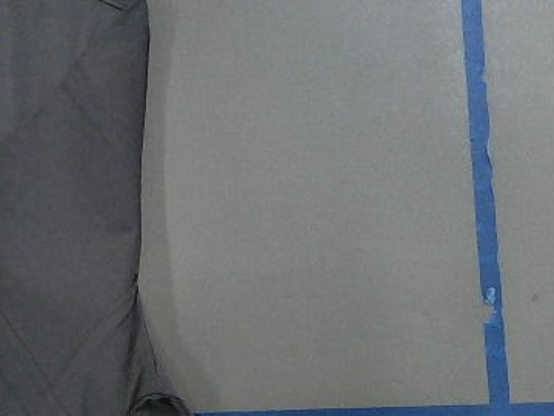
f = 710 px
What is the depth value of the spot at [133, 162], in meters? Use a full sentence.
Relative to the camera, the spot at [133, 162] sits at a depth of 0.407 metres.

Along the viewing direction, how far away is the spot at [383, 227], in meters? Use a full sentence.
The camera is separated from the spot at [383, 227] by 0.380 metres.

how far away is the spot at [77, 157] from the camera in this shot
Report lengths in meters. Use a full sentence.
In this image, the depth of the spot at [77, 157] is roughly 0.412 metres.

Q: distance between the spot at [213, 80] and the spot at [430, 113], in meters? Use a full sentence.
The estimated distance from the spot at [430, 113] to the spot at [213, 80] is 0.121 metres.

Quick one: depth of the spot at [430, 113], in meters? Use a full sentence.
The spot at [430, 113] is at a depth of 0.386 metres.

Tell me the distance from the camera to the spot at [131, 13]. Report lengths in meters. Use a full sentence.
In this image, the depth of the spot at [131, 13] is roughly 0.419 metres.

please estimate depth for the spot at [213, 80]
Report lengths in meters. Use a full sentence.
From where the picture was taken, the spot at [213, 80] is about 0.408 metres away.

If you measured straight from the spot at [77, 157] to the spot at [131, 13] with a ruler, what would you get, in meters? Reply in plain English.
Straight-line distance, the spot at [77, 157] to the spot at [131, 13]: 0.089 metres.

